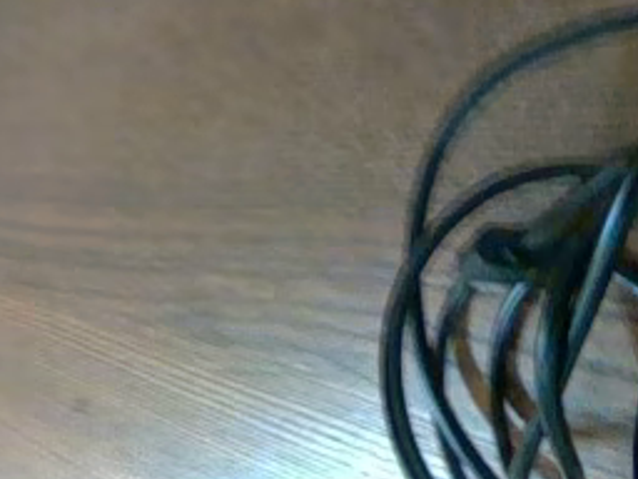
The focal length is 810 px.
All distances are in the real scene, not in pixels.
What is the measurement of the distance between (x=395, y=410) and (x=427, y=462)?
1.5 cm

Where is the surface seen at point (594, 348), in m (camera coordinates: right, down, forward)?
(0.053, 0.021, 0.150)

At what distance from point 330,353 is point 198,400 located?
0.198 ft

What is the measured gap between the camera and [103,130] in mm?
285

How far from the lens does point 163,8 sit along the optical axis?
25.8 cm

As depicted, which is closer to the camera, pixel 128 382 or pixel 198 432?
pixel 198 432

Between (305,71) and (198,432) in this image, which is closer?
(305,71)

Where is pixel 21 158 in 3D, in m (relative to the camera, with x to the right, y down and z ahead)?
(-0.112, -0.030, 0.331)

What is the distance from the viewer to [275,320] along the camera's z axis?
0.722ft

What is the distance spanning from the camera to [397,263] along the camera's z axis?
18.8 centimetres

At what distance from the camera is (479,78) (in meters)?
0.170

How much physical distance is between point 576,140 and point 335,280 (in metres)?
0.073

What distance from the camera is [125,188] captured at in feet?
0.903

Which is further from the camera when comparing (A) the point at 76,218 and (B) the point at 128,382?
(A) the point at 76,218

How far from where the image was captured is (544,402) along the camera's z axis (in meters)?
0.143

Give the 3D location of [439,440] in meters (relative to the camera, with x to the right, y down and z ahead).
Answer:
(0.027, 0.044, 0.173)

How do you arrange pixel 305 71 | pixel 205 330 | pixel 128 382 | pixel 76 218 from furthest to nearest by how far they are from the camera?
pixel 76 218
pixel 128 382
pixel 205 330
pixel 305 71

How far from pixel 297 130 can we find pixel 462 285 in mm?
66

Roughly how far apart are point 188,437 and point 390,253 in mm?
102

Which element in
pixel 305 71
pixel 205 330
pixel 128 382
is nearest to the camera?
pixel 305 71

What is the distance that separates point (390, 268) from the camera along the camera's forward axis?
7.44 inches

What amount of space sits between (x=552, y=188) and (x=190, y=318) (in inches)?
5.09

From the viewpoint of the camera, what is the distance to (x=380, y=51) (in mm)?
191
